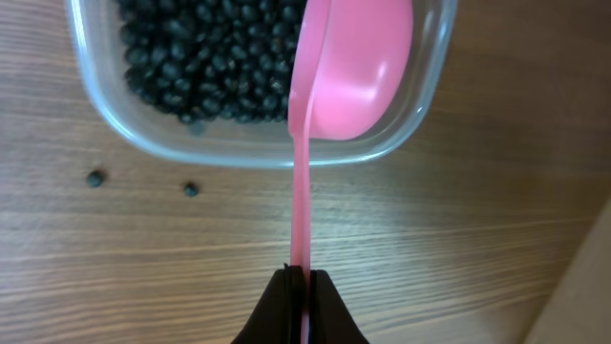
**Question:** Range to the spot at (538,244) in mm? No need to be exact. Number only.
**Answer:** 398

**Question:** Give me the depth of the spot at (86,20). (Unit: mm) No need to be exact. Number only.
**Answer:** 107

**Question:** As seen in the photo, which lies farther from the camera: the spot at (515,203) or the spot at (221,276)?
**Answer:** spot at (515,203)

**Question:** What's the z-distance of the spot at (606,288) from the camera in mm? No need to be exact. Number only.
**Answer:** 417

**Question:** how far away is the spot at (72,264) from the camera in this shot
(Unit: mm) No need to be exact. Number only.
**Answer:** 216

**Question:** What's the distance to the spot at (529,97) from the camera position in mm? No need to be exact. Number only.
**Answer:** 289

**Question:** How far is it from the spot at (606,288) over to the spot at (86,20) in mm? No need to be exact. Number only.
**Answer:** 616

